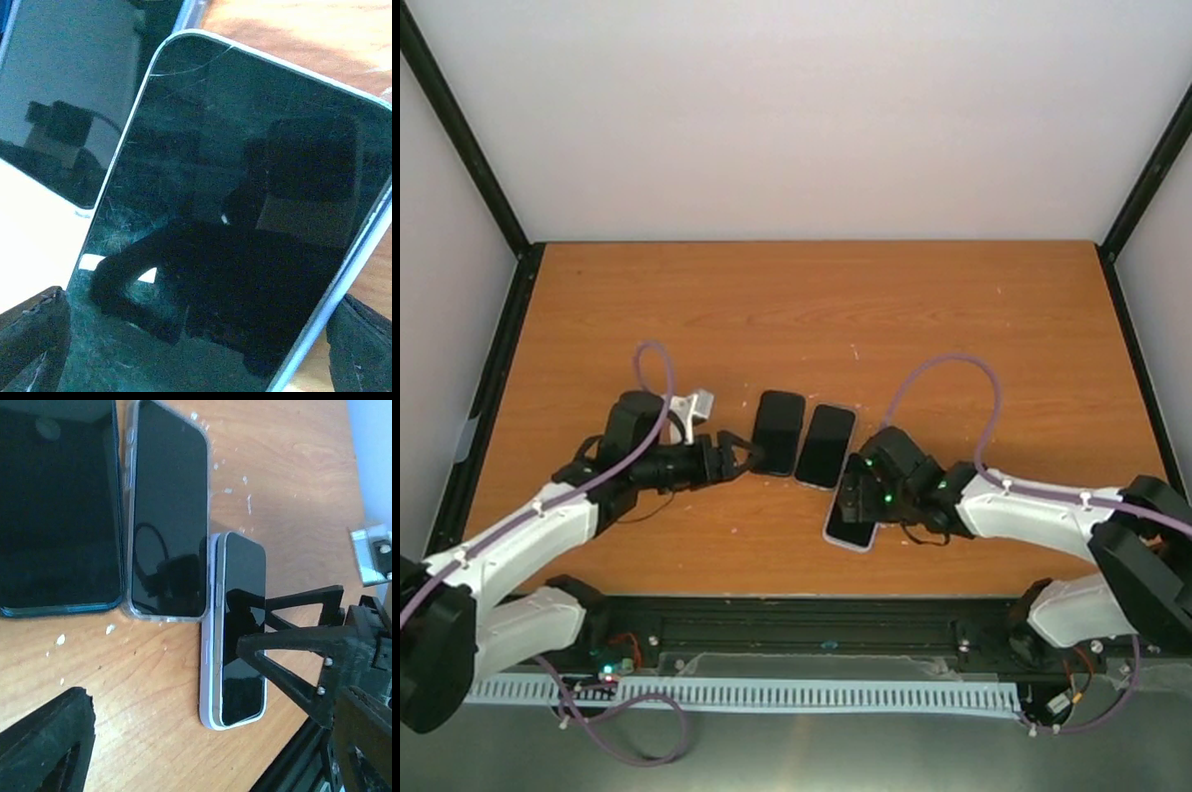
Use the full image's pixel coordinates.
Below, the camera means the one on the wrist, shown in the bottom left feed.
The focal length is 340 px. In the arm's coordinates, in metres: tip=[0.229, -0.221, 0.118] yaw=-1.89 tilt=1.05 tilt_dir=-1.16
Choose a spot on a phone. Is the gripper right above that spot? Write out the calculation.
Phone: pixel (233, 625)
Spot straight below the gripper: (29, 682)
Gap right in the picture: about 0.143 m
Gap up in the picture: about 0.033 m
Picture right, in the arm's axes = (cos(yaw), sin(yaw)) = (cos(-1.89), sin(-1.89)) = (-0.314, -0.949)
Picture up, in the arm's axes = (-sin(yaw), cos(yaw)) = (0.949, -0.314)
Move = gap right * picture right + gap up * picture up = 0.143 * (-0.314, -0.949) + 0.033 * (0.949, -0.314) = (-0.014, -0.146) m
New position = tip + move = (0.229, -0.221) + (-0.014, -0.146) = (0.215, -0.367) m
Distance to move = sqrt((-0.014)^2 + (-0.146)^2) = 0.147 m
Lined up (within 0.02 m)? 0.147 >= 0.02, so no
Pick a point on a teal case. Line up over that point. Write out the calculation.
Teal case: pixel (44, 494)
Spot straight below the gripper: (29, 682)
Gap right in the picture: about -0.006 m (measured parallel to the ground, though from here the point appears right of the landing spot)
Gap up in the picture: about 0.091 m
Picture right, in the arm's axes = (cos(yaw), sin(yaw)) = (cos(-1.89), sin(-1.89)) = (-0.314, -0.949)
Picture up, in the arm's axes = (-sin(yaw), cos(yaw)) = (0.949, -0.314)
Move = gap right * picture right + gap up * picture up = -0.006 * (-0.314, -0.949) + 0.091 * (0.949, -0.314) = (0.088, -0.023) m
New position = tip + move = (0.229, -0.221) + (0.088, -0.023) = (0.317, -0.244) m
Distance to move = sqrt(0.088^2 + (-0.023)^2) = 0.091 m
Lined up already (within 0.02 m)? 0.091 >= 0.02, so no
